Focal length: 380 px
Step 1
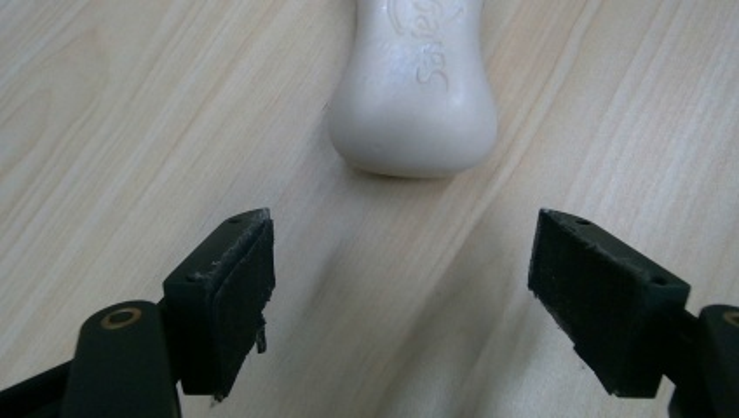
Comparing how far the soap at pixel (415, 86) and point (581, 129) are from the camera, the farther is point (581, 129).
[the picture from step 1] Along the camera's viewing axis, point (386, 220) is 13.1 centimetres out.
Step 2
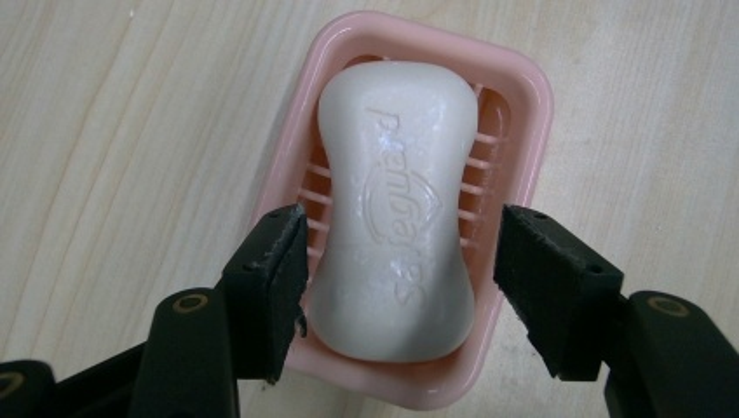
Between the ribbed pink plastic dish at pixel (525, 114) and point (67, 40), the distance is 19.0 centimetres.
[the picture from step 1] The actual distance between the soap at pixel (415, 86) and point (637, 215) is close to 8.7 centimetres.
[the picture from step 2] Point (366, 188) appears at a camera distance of 10.6 centimetres.
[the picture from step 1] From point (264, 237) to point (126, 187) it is 8.5 centimetres.
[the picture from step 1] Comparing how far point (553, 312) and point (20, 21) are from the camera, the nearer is point (553, 312).
